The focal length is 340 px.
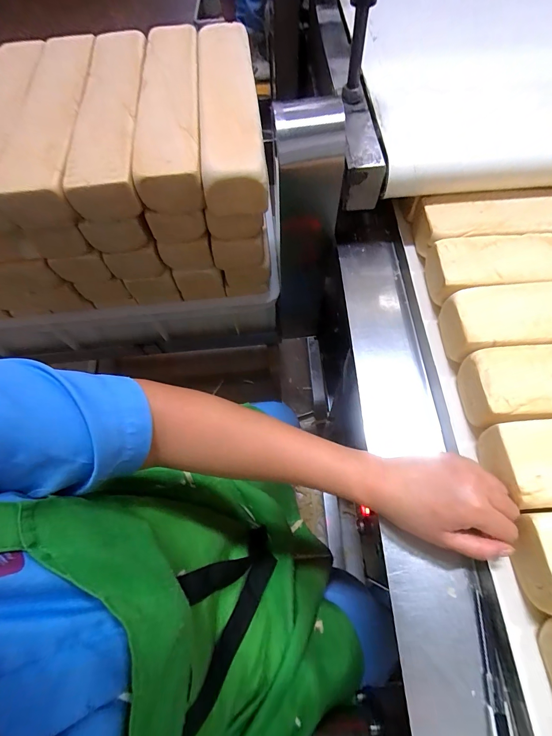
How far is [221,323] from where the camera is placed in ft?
2.12

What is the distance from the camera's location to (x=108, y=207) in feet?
1.33

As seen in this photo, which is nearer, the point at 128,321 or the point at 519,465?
the point at 519,465

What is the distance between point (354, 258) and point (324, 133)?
15.2 cm

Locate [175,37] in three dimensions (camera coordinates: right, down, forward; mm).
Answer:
(-156, -511, 525)

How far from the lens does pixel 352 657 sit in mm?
473

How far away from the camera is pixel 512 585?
0.30 metres

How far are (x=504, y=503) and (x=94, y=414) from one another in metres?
0.34

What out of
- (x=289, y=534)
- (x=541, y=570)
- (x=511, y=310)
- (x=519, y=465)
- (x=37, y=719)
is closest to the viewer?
(x=37, y=719)

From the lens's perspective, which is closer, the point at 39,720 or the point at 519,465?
the point at 39,720

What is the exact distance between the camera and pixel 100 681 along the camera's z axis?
207 millimetres

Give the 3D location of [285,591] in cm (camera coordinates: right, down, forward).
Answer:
(1.4, 31.4, 47.8)

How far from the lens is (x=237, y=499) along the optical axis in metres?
0.53

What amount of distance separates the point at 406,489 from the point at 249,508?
31.3cm

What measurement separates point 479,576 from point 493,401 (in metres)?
0.16

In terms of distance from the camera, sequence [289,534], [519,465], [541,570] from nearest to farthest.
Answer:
[541,570], [519,465], [289,534]

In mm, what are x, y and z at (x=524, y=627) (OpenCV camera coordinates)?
(214, 223, 292)

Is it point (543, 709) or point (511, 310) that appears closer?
point (543, 709)

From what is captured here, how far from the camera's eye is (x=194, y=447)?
0.998 feet

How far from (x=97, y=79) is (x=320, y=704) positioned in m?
0.87

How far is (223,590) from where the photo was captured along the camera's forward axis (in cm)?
42.0

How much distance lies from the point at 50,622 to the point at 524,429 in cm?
39.5

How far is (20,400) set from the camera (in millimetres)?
228
